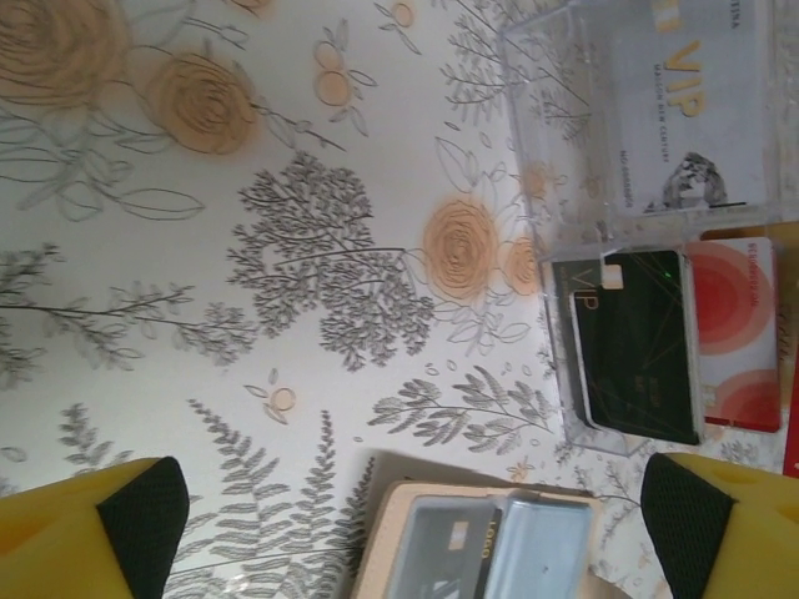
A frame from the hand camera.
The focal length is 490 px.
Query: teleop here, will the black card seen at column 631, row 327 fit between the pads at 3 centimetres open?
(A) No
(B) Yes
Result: A
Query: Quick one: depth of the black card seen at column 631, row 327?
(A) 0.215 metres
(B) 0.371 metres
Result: A
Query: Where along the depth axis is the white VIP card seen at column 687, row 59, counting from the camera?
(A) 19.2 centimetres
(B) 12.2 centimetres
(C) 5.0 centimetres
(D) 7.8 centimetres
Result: A
